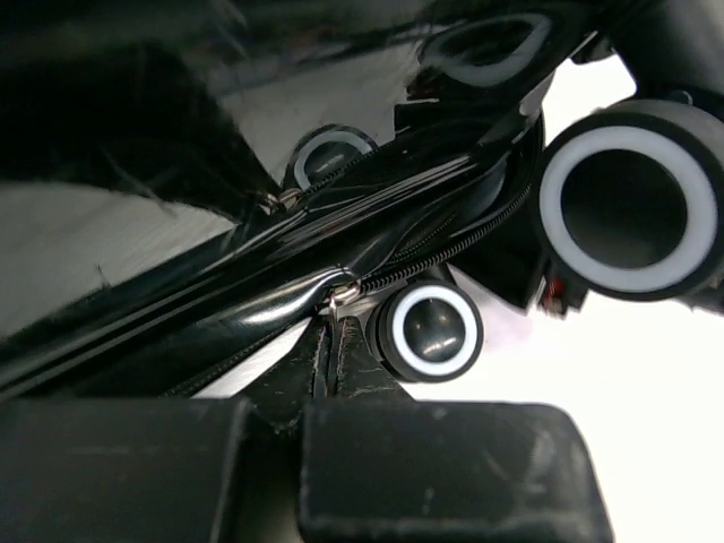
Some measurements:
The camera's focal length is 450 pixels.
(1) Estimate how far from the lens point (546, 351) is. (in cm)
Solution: 30.9 cm.
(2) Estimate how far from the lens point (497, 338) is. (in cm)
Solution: 29.7 cm.
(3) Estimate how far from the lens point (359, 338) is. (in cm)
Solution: 12.0 cm.
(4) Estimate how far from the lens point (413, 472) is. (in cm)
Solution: 3.1 cm.
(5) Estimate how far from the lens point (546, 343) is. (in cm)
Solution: 31.1 cm.
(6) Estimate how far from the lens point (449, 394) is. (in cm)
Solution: 27.4 cm.
